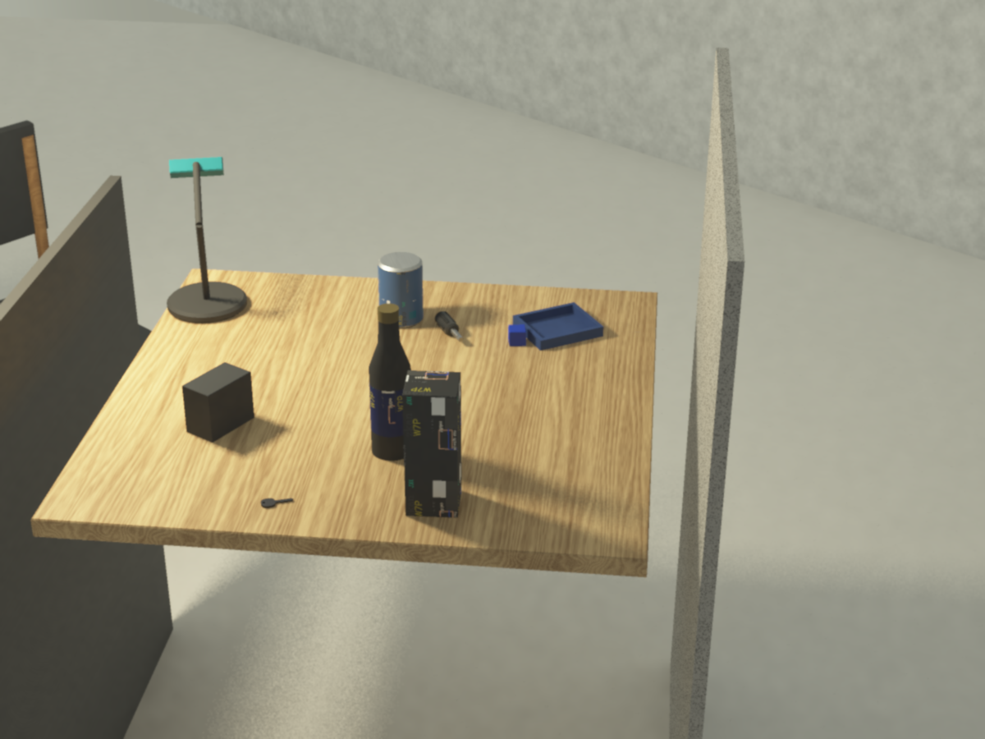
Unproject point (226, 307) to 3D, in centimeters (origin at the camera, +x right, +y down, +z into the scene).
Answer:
(-44.8, -10.5, 268.1)

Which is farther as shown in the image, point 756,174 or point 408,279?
point 756,174

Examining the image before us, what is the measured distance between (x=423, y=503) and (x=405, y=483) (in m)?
0.040

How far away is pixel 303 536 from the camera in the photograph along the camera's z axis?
2.124m

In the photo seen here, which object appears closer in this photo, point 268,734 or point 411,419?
point 411,419

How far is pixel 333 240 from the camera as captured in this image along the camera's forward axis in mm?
4991

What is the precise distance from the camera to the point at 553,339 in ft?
8.500

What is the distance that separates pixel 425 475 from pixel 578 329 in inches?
23.74

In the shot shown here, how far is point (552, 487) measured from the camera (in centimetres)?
223.2

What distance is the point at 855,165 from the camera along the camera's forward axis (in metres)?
5.083

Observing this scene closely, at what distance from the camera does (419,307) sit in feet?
8.700

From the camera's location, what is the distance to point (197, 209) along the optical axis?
2.605 meters

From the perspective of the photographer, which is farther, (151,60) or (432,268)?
(151,60)

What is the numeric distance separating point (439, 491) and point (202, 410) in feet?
1.325

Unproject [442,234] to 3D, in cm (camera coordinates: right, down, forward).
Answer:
(-15.7, -42.8, 503.9)

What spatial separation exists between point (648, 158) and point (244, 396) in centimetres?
348.7

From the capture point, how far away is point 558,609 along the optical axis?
10.963ft
